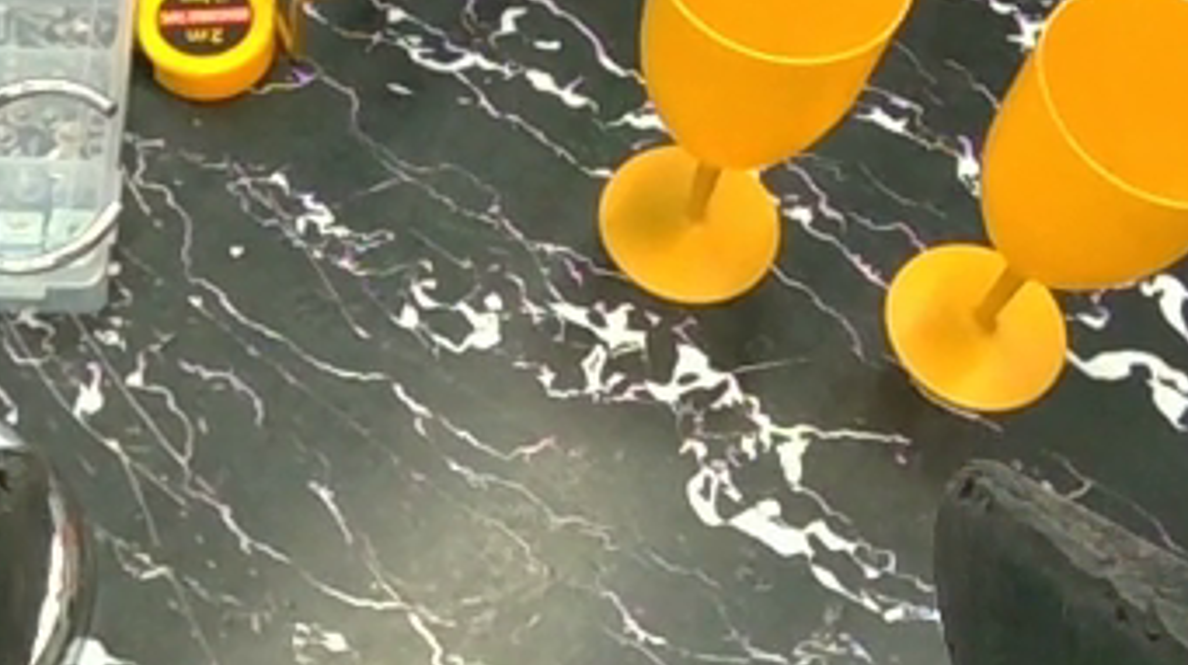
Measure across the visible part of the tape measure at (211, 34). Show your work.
Actual size ≈ 5.7 cm
Opposite edges: (137, 34), (276, 34)
Size in the image = 276 - 137 = 139 px
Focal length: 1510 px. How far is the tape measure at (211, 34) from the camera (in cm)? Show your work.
Depth = focal length * actual size / size in the image = 1510 * 5.7 / 139 = 61.9 cm
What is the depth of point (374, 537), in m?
0.55
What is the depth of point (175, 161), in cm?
61.6
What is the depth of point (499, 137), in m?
0.64
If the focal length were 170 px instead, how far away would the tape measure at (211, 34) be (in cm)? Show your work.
Depth = focal length * actual size / size in the image = 170 * 5.7 / 139 = 7.0 cm
